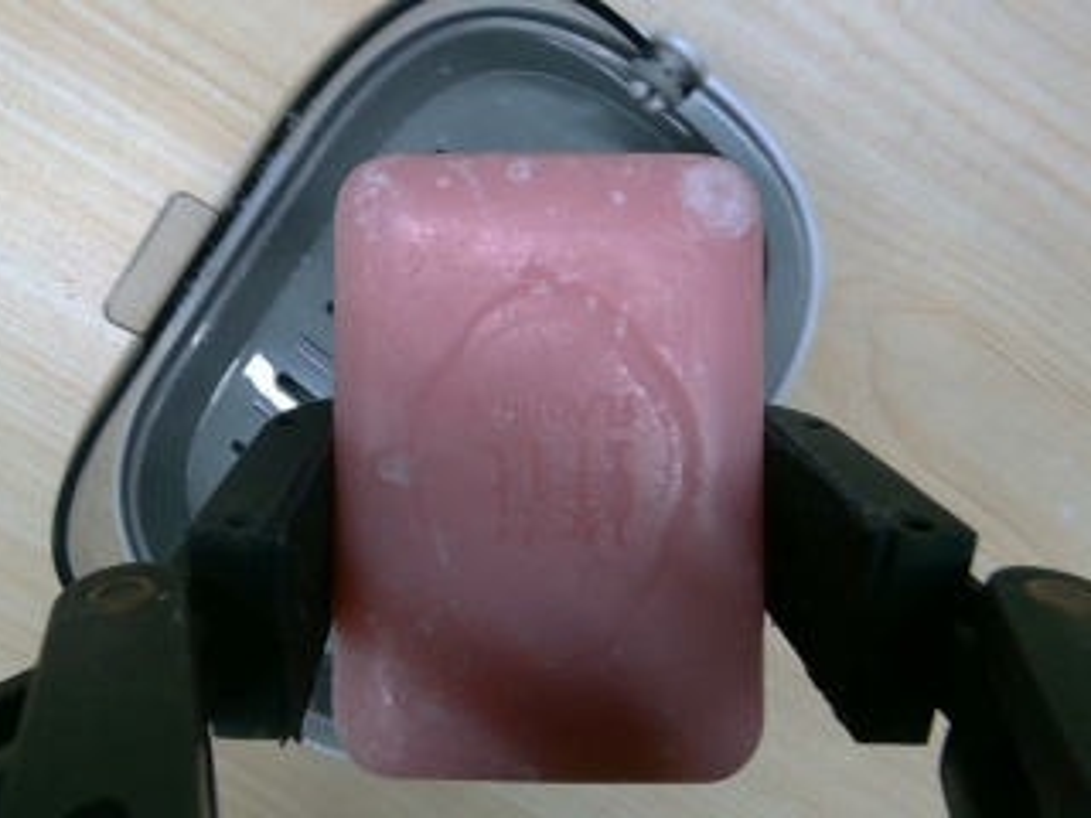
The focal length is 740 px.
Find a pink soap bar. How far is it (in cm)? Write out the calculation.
Position in the image: (550, 277)
Opposite edges: (339, 466), (758, 466)
Span in the image = 758 - 339 = 419 px
True span ~ 4.6 cm
Distance from the camera = focal length * true span / span in the image = 740 * 4.6 / 419 = 8.1 cm
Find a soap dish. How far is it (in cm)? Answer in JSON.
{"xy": [465, 76], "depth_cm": 12.6}
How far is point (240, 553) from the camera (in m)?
0.07
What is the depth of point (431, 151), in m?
0.13
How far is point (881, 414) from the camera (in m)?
0.17
